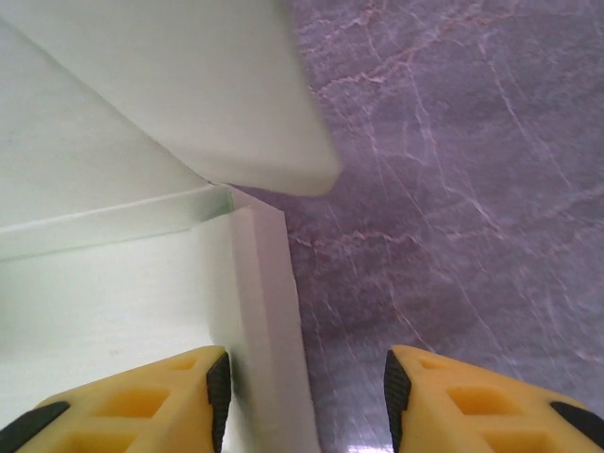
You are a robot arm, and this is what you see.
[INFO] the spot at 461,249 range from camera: 11.1 centimetres
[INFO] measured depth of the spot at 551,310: 10.7 centimetres
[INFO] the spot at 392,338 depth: 11.6 centimetres
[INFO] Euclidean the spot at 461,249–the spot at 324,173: 4.8 centimetres
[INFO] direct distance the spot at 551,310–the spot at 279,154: 9.5 centimetres
